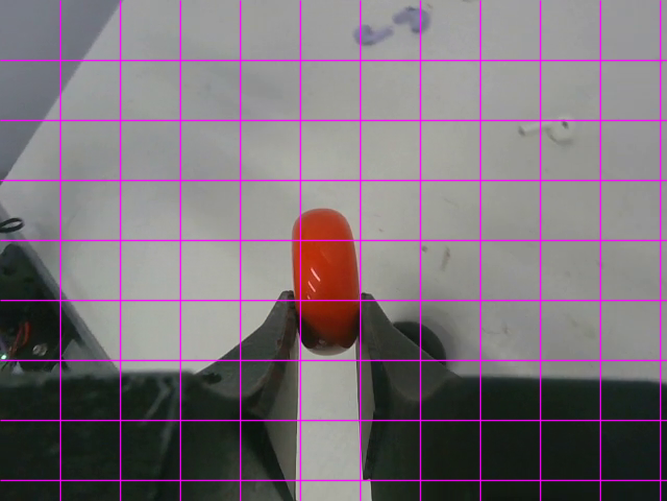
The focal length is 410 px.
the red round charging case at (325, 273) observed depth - 12 cm
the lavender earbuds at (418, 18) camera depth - 32 cm
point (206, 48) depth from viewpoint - 45 cm
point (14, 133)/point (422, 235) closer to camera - Point (422, 235)
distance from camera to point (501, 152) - 27 cm
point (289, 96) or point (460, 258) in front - Point (460, 258)
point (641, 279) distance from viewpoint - 21 cm
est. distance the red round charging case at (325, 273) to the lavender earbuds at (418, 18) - 29 cm
